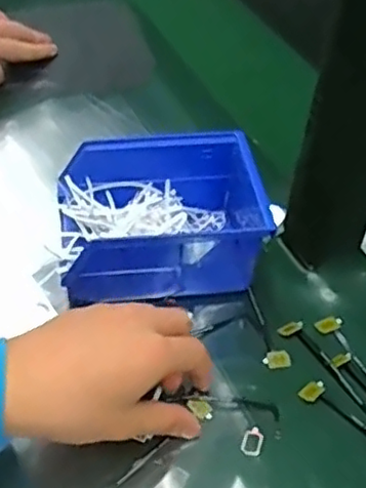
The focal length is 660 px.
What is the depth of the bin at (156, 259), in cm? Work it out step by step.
Endpoints: (57, 199), (268, 199)
Physical size: about 15.2 cm
Apparent size = 268 - 57 = 211 px
Depth = focal length * physical size / apparent size = 660 * 15.2 / 211 = 47.5 cm
